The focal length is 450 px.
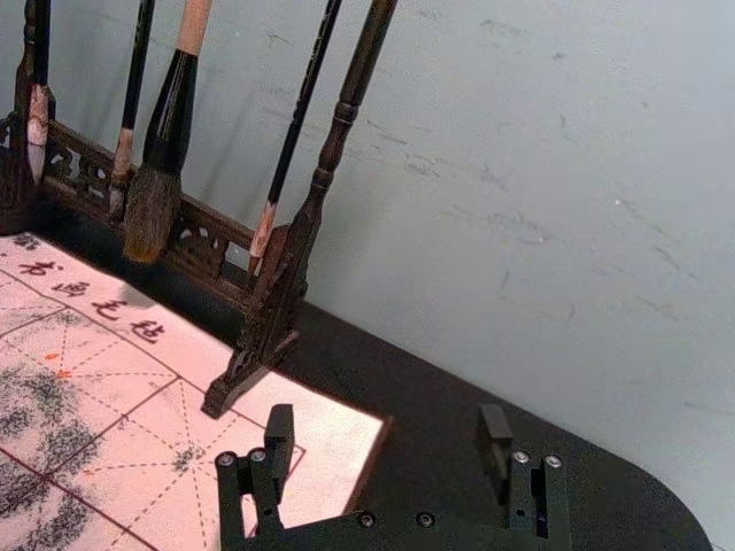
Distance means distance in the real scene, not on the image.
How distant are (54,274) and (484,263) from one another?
35.2cm

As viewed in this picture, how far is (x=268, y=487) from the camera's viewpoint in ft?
0.415

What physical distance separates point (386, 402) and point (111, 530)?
0.673ft

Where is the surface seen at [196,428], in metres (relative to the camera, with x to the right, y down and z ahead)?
(-0.105, 0.096, 0.281)

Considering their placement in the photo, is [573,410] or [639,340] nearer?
[639,340]

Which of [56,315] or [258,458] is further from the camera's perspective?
[56,315]

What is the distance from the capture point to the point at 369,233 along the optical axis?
418mm

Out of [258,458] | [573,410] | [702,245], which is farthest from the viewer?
[573,410]

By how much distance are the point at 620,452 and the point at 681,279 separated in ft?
0.564

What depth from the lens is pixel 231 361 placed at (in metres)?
0.286

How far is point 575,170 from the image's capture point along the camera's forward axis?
353 mm

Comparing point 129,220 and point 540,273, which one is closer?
point 129,220

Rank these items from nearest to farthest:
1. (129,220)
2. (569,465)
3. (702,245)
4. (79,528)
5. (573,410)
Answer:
(79,528) < (129,220) < (702,245) < (569,465) < (573,410)

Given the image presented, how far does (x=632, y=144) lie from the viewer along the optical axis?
0.337m

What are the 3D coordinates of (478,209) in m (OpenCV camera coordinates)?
(0.096, -0.056, 0.384)

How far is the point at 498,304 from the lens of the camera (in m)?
0.404

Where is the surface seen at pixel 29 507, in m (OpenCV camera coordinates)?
(-0.157, 0.109, 0.210)

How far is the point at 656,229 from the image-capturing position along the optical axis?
0.349m

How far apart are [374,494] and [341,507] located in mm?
27

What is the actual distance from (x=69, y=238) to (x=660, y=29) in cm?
49.9

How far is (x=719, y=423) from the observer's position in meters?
0.381

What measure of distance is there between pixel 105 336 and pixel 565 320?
36.5 centimetres

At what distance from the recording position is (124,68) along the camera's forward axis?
17.25 inches
